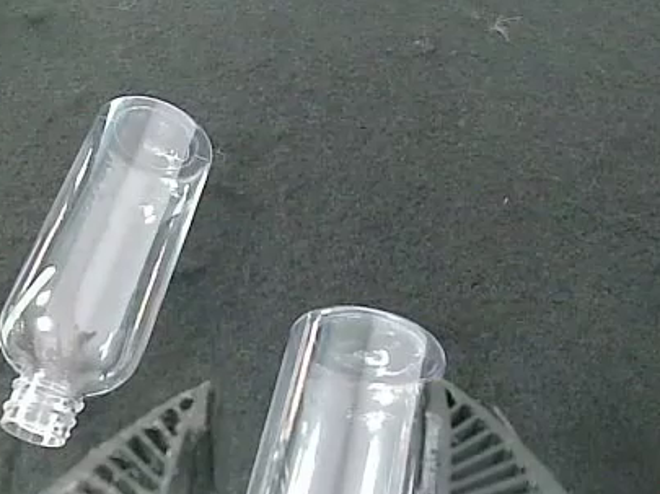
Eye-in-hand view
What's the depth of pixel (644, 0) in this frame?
Roughly 28.3 centimeters.
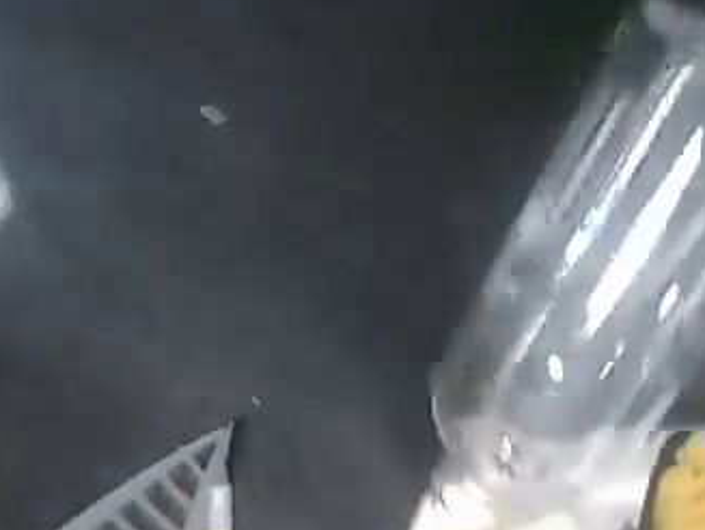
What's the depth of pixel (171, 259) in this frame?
Roughly 19.2 centimeters.
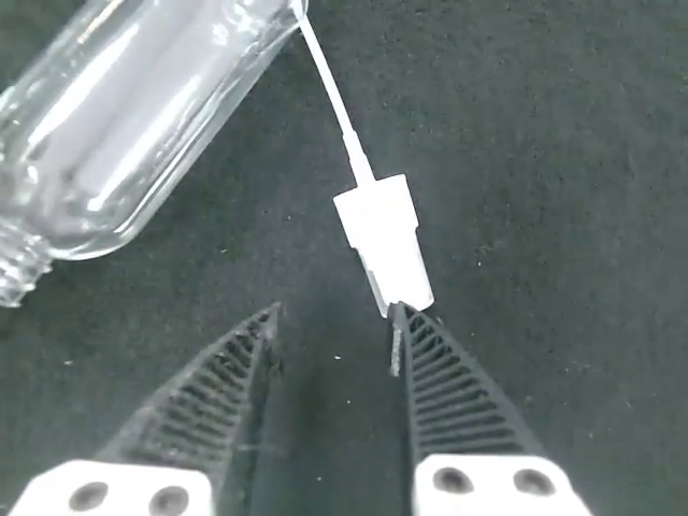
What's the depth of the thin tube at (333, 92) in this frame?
Roughly 15.8 centimeters.
